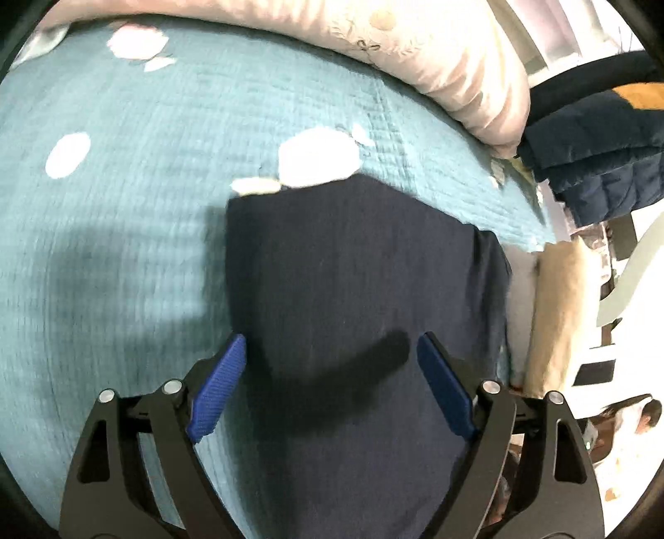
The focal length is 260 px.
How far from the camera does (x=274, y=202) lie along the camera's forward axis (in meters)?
0.144

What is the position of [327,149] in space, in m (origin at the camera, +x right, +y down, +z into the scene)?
(-0.006, -0.125, 0.252)

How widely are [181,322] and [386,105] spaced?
358mm

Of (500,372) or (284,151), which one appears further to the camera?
(500,372)

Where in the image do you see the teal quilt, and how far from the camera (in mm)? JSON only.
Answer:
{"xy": [124, 249], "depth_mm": 138}

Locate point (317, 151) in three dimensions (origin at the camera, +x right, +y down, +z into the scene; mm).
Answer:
(-17, -120, 245)

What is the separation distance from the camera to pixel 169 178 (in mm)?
164

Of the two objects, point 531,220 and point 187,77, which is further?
point 531,220

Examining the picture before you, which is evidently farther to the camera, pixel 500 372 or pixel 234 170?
pixel 500 372

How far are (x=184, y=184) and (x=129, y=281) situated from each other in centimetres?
8.7

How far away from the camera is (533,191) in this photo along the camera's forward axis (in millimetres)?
699

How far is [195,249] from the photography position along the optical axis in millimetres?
168

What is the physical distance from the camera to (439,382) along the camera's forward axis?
92 mm

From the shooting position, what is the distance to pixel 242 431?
14.9cm

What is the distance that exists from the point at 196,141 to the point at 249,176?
0.203ft

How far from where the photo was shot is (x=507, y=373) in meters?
0.318

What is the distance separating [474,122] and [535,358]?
16.73 inches

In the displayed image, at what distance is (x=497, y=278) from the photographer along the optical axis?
0.706ft

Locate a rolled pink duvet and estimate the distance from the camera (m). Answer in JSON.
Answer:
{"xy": [435, 62], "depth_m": 0.252}

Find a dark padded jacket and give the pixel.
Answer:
(593, 166)
